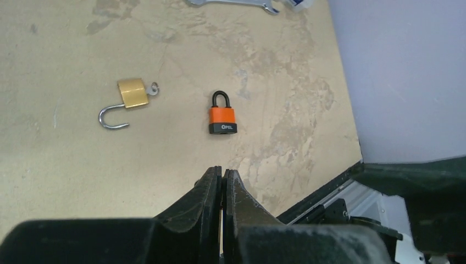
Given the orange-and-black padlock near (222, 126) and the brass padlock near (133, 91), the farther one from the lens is the orange-and-black padlock.
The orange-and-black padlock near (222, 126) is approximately 0.042 m in width.
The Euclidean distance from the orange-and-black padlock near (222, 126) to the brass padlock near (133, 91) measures 0.139 m.
